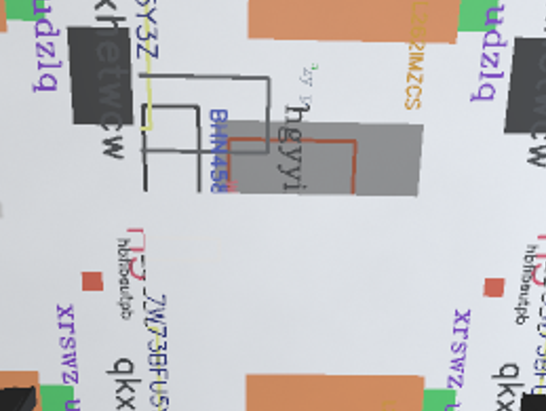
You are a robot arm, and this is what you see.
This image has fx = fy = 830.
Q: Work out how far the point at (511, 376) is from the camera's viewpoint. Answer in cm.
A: about 26.0 cm
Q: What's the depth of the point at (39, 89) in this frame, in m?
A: about 0.235 m
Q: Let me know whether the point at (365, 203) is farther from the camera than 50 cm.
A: no
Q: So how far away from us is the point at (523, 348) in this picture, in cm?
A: about 25.8 cm
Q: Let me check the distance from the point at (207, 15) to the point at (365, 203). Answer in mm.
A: about 69 mm
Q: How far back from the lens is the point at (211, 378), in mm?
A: about 260 mm
